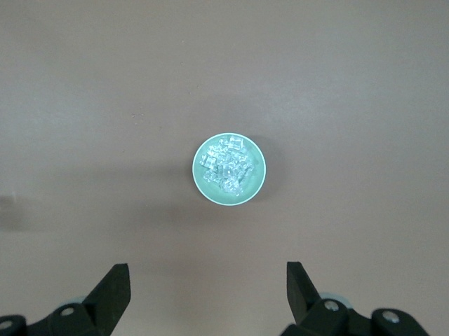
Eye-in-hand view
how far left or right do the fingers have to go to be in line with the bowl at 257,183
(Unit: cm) It comes to 7.2 cm right.
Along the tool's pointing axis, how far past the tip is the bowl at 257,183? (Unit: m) 0.344 m.
